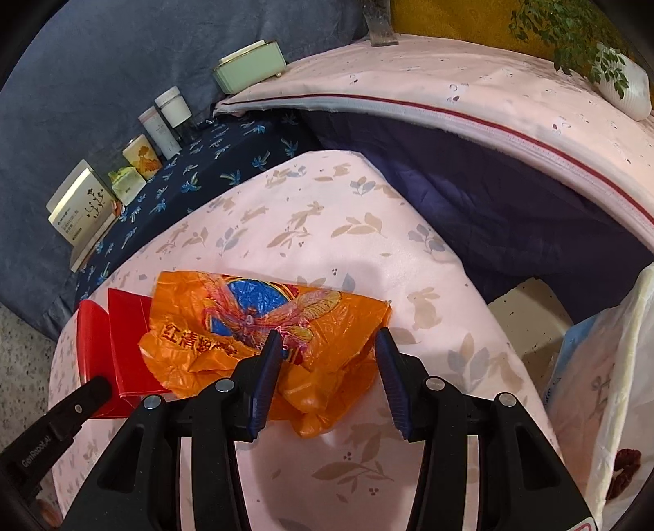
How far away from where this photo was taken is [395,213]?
17.0 cm

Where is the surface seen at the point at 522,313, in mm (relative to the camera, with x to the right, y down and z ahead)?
(304, 71, 302)

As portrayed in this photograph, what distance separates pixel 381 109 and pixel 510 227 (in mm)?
338

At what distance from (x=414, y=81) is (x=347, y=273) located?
0.241m

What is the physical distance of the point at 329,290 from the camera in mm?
136

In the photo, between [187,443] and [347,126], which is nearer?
[187,443]

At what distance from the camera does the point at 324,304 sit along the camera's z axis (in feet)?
0.430

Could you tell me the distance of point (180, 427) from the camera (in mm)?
60

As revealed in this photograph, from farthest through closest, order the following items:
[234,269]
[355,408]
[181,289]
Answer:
1. [234,269]
2. [181,289]
3. [355,408]

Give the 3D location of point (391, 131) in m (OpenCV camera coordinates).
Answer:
(0.124, -0.259, 0.431)

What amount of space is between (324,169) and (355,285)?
13.9 cm

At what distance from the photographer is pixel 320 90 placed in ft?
1.014

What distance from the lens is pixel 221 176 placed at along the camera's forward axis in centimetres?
47.7

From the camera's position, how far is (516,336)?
0.931 ft

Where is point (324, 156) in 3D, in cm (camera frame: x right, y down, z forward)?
(-0.2, -11.6, 25.3)

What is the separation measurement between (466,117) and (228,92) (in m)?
0.641

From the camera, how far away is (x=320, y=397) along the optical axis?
0.097 m

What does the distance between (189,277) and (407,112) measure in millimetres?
258

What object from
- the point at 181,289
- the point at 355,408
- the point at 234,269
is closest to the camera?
the point at 355,408

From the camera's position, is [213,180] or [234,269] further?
[213,180]

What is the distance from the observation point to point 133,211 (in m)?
0.473

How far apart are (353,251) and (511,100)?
0.214 meters
